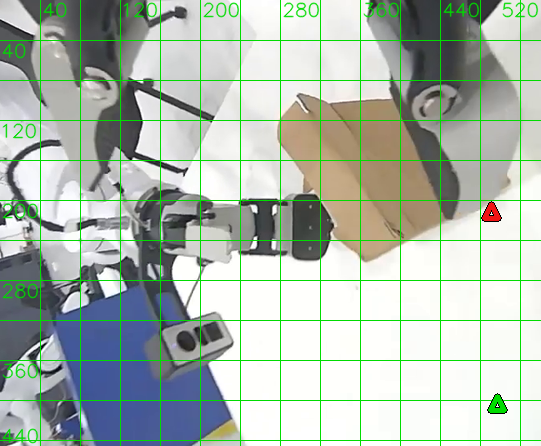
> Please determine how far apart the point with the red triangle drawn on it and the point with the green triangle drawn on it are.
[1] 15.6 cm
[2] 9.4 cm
[1] 15.6 cm
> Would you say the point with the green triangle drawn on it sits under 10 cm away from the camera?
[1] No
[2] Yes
[1] No
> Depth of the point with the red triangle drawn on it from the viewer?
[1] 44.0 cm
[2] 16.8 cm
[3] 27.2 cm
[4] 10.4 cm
[3] 27.2 cm
